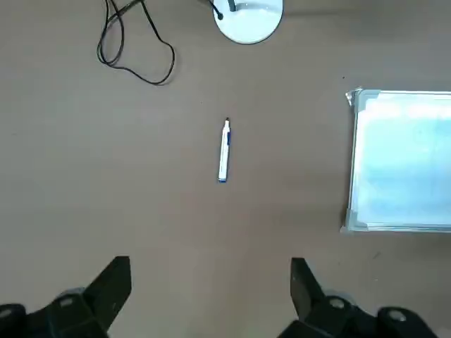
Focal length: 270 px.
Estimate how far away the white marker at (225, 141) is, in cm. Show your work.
Real span ≈ 13.7 cm
Edge pixels: (222, 182), (228, 117)
Span in the image = √((228 - 222)² + (182 - 117)²) = 65 px
Distance = focal length · real span / span in the image = 270 · 13.7 / 65 = 56.9 cm
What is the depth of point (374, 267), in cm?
60.4
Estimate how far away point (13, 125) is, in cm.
59.6
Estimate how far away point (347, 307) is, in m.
0.09
